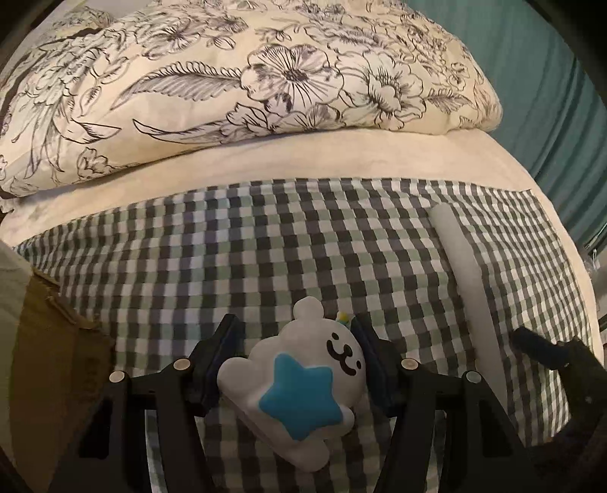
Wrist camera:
1. Depth reading at the surface at (459, 208)?
0.176 metres.
2. The surface at (469, 230) — depth?
0.163 metres.
3. Can you tell how far the surface at (392, 395) is from the camera?
0.065 metres.
4. Quick one: depth of the surface at (169, 229)?
0.167 metres.
5. What's the camera depth reading for the surface at (285, 263)?
0.155 metres.
6. How far is the surface at (152, 328) from where the picture was taken?
0.127 metres.
7. So how far away from us is the surface at (404, 311) in this picture?
0.137 metres.
8. How far does the surface at (404, 311) sit from the surface at (469, 230)?
0.106 metres.
